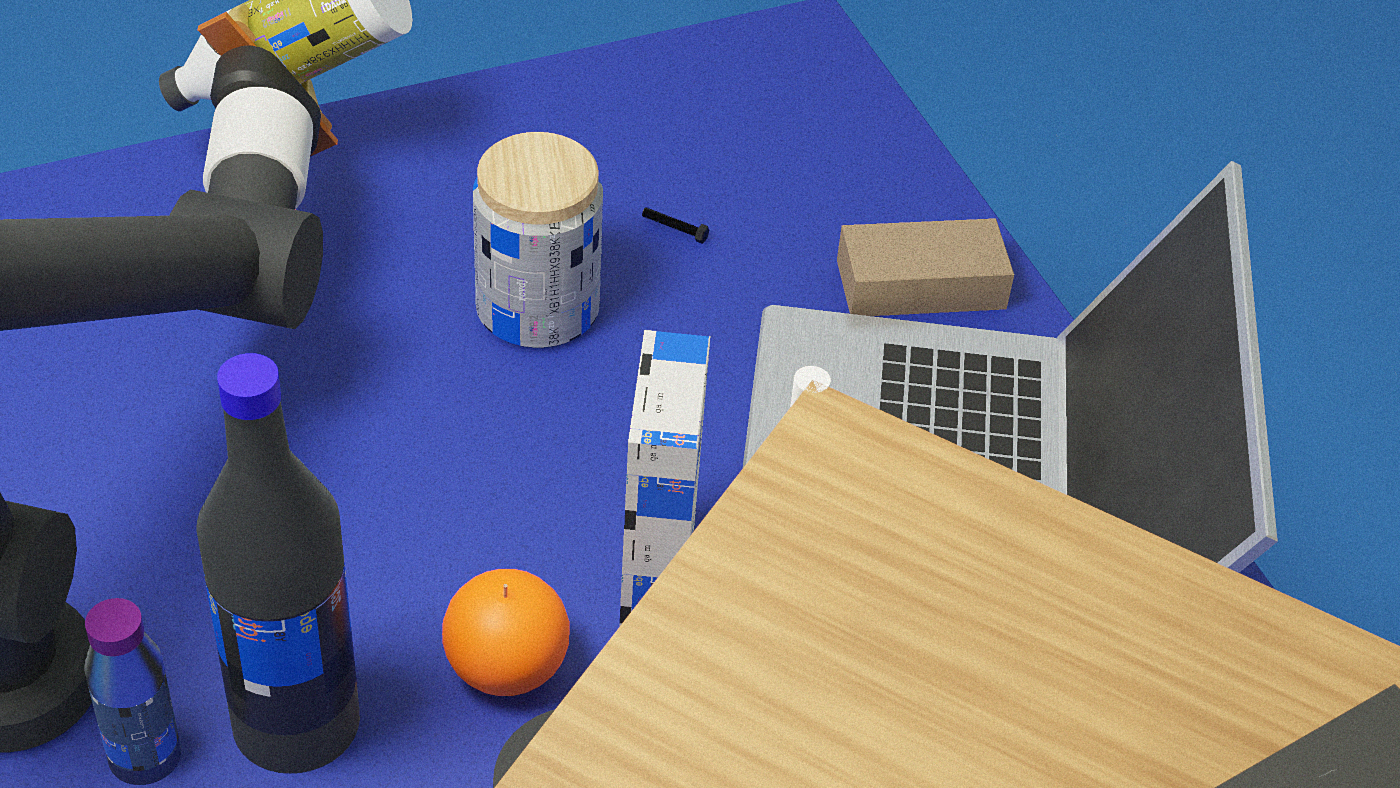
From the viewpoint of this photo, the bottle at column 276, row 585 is 3.7 feet away.
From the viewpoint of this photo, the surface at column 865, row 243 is 5.1 feet away.
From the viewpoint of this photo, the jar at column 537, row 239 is 4.7 feet away.
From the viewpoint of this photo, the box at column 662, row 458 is 4.1 feet away.
